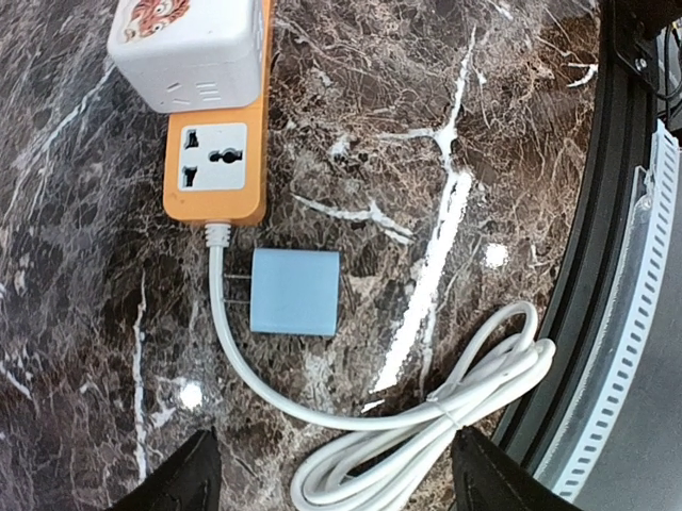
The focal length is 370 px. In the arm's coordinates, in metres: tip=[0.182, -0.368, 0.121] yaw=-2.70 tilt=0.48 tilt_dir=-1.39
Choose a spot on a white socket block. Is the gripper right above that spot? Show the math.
White socket block: pixel (188, 53)
Going straight down, the gripper lands at: (313, 361)
Gap right in the picture ~ -0.051 m
Gap up in the picture ~ 0.129 m
Picture right, in the arm's axes = (cos(yaw), sin(yaw)) = (cos(-2.70), sin(-2.70)) = (-0.904, -0.427)
Picture up, in the arm's axes = (-sin(yaw), cos(yaw)) = (0.427, -0.904)
Move = gap right * picture right + gap up * picture up = -0.051 * (-0.904, -0.427) + 0.129 * (0.427, -0.904) = (0.101, -0.095) m
Goal = tip + move = (0.182, -0.368) + (0.101, -0.095) = (0.283, -0.463) m
Length of the move = sqrt(0.101**2 + (-0.095)**2) = 0.139 m
Lined up (within 0.02 m)? 0.139 >= 0.02, so no
